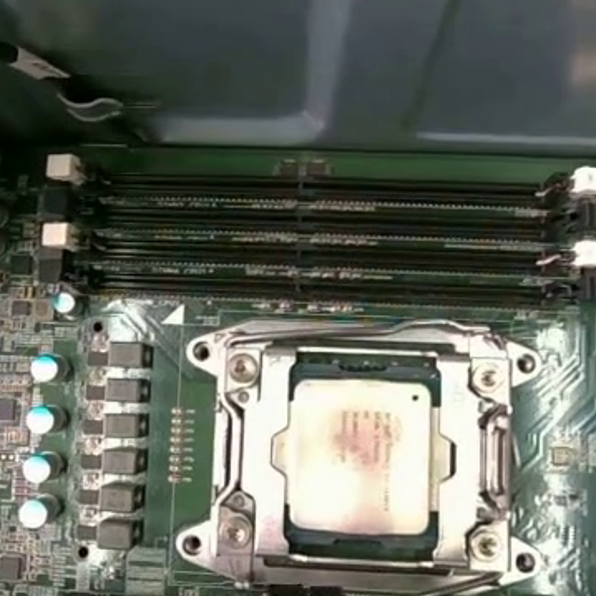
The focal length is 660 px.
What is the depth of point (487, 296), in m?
0.19
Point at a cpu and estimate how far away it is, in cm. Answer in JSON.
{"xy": [366, 454], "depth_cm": 18.2}
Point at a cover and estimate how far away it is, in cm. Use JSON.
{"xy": [495, 449], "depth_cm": 18.2}
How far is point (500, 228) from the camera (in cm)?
19.0
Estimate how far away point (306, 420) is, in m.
0.18
